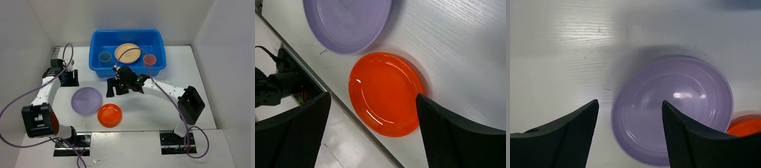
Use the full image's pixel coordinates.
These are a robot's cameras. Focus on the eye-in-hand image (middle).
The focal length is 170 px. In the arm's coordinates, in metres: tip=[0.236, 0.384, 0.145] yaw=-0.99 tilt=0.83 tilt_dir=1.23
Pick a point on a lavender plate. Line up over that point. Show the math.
Lavender plate: pixel (348, 10)
Spot straight below the gripper: (422, 70)
Offset right in the picture ≈ -0.139 m
Offset up in the picture ≈ 0.095 m
Picture right, in the arm's axes = (cos(yaw), sin(yaw)) = (cos(-0.99), sin(-0.99)) = (0.549, -0.836)
Picture up, in the arm's axes = (-sin(yaw), cos(yaw)) = (0.836, 0.549)
Move = offset right × picture right + offset up × picture up = -0.139 × (0.549, -0.836) + 0.095 × (0.836, 0.549) = (0.003, 0.168) m
New position = tip + move = (0.236, 0.384) + (0.003, 0.168) = (0.239, 0.552) m
Distance to move = √(0.003² + 0.168²) = 0.168 m
Already lined up (within 0.02 m)? 0.168 ≥ 0.02, so no
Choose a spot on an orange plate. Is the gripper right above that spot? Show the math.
Orange plate: pixel (386, 92)
Spot straight below the gripper: (422, 70)
Offset right in the picture ≈ -0.059 m
Offset up in the picture ≈ -0.046 m
Picture right, in the arm's axes = (cos(yaw), sin(yaw)) = (cos(-0.99), sin(-0.99)) = (0.549, -0.836)
Picture up, in the arm's axes = (-sin(yaw), cos(yaw)) = (0.836, 0.549)
Move = offset right × picture right + offset up × picture up = -0.059 × (0.549, -0.836) + (-0.046) × (0.836, 0.549) = (-0.071, 0.024) m
New position = tip + move = (0.236, 0.384) + (-0.071, 0.024) = (0.165, 0.408) m
Distance to move = √((-0.071)² + 0.024²) = 0.075 m
Lined up (within 0.02 m)? 0.075 ≥ 0.02, so no
